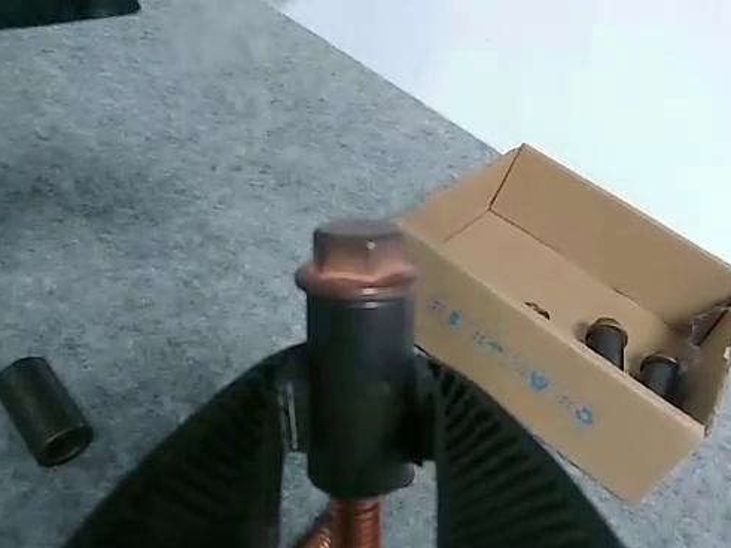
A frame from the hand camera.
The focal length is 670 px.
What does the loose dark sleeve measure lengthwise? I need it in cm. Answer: 4 centimetres
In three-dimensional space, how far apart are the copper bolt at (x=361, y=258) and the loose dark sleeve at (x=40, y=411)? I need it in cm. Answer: 15 centimetres
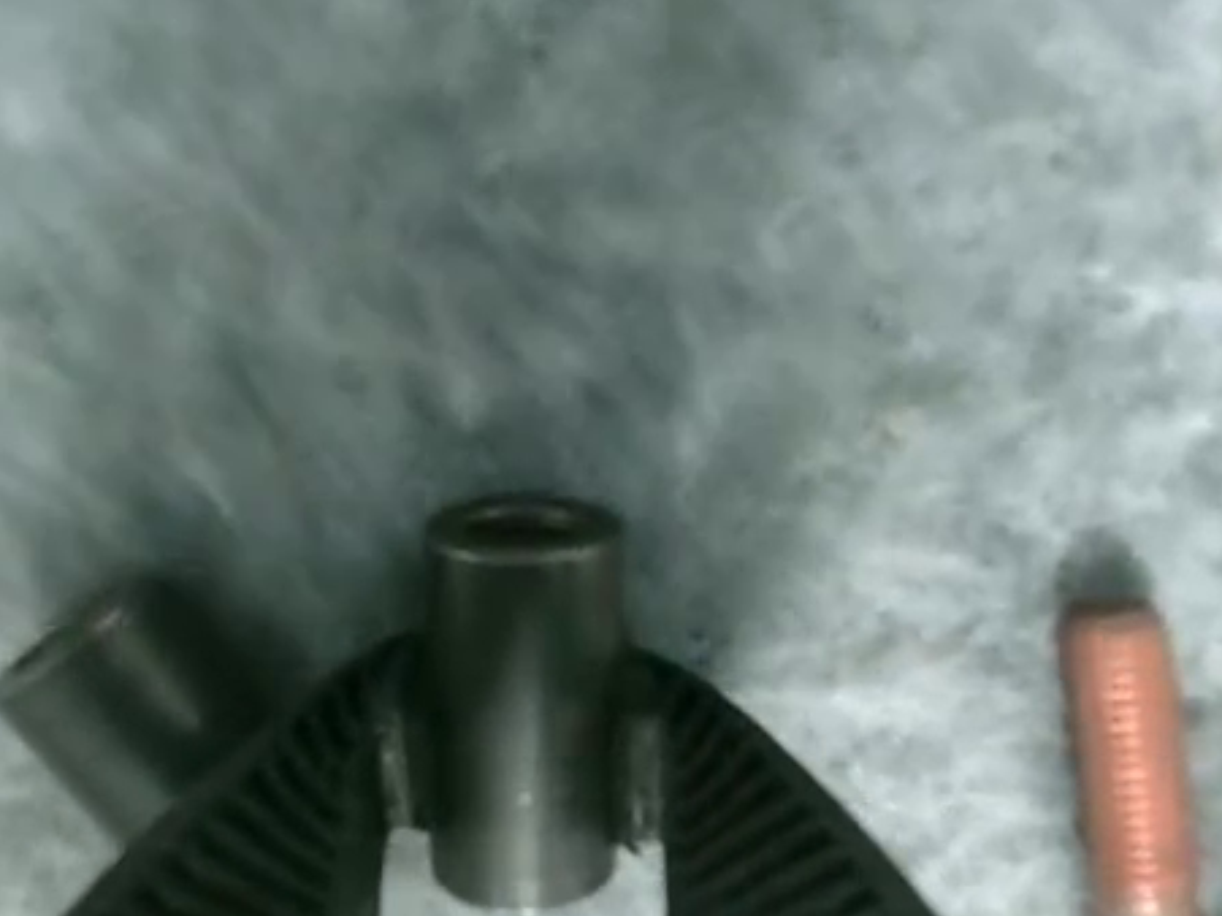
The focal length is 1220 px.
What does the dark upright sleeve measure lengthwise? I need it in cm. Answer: 4 centimetres
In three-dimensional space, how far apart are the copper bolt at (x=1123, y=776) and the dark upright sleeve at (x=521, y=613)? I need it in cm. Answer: 6 centimetres
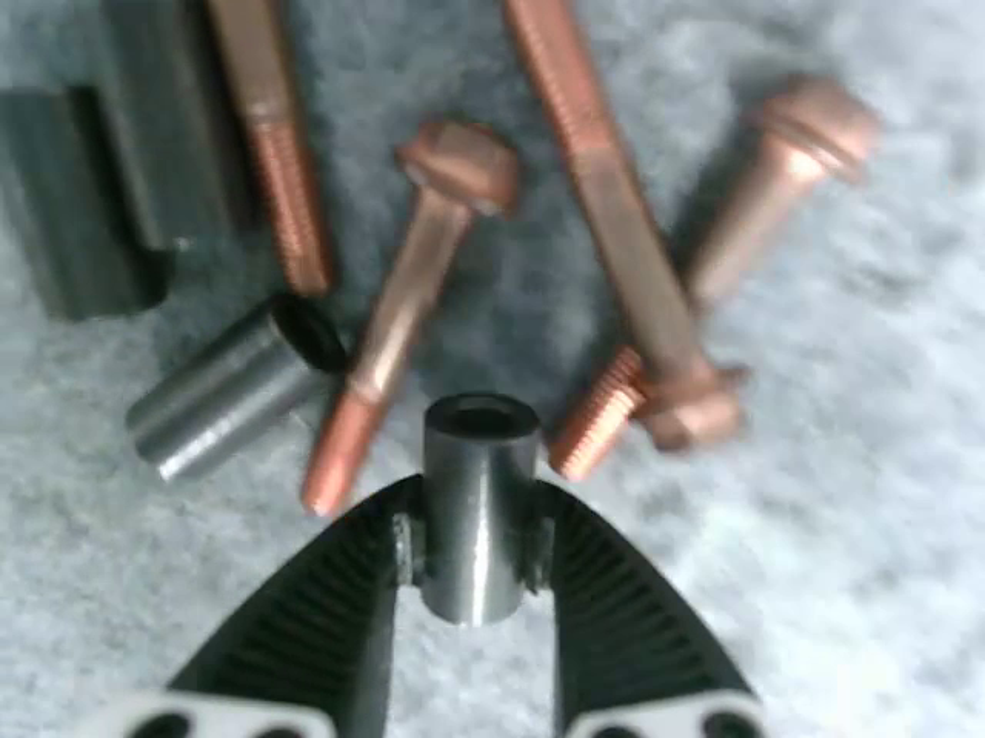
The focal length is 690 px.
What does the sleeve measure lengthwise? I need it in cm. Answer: 4 centimetres
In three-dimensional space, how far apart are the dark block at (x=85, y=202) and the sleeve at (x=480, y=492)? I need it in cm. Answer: 7 centimetres
